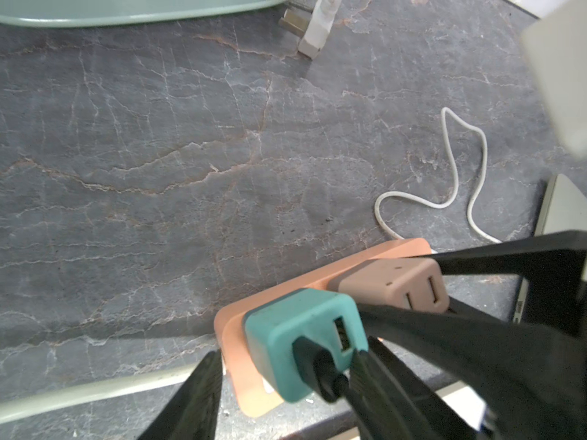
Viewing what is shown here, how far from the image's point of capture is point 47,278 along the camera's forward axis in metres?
0.128

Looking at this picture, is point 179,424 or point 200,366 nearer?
point 179,424

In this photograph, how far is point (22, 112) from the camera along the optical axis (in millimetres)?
132

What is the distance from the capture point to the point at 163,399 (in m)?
0.141

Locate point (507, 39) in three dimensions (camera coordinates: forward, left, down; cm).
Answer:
(31.5, -26.3, -20.8)

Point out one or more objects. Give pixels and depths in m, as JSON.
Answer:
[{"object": "teal charger", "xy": [297, 327], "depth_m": 0.094}, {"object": "peach power strip", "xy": [237, 385], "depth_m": 0.123}]

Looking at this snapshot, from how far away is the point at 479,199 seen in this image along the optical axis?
0.852ft

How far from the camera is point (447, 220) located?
239mm

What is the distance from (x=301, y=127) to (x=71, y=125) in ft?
0.484

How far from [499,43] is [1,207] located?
48.1 centimetres

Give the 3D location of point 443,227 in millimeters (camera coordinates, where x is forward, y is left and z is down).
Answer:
(236, -140, 7)

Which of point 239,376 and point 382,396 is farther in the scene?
point 239,376

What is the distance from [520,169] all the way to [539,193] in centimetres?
4.0

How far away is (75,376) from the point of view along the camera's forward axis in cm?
12.8

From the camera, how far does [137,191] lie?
0.486 feet

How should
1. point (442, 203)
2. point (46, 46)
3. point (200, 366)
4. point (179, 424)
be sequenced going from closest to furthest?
point (179, 424)
point (200, 366)
point (46, 46)
point (442, 203)

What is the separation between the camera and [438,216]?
9.27 inches

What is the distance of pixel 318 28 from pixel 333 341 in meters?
0.184
